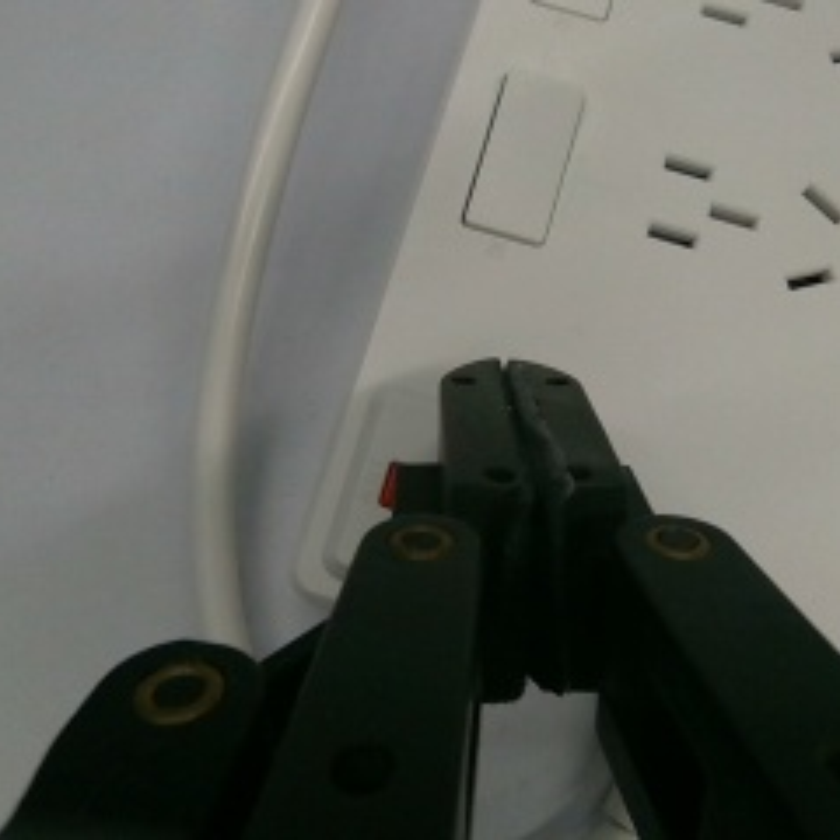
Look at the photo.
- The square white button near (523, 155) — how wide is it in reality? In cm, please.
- Approx. 1.4 cm
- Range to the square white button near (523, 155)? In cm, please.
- Approx. 12.4 cm
